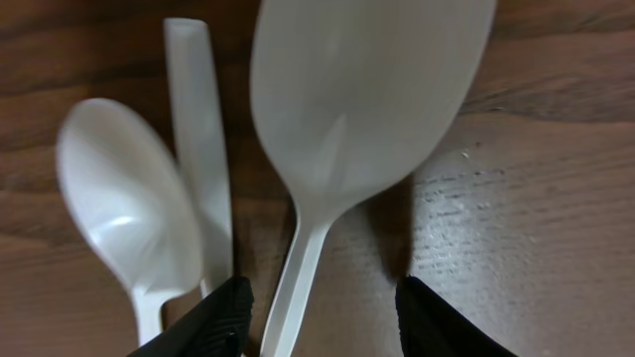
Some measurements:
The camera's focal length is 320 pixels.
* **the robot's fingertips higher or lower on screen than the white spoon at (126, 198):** lower
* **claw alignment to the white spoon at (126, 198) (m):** 0.047 left, 0.032 up
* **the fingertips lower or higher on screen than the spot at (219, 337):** higher
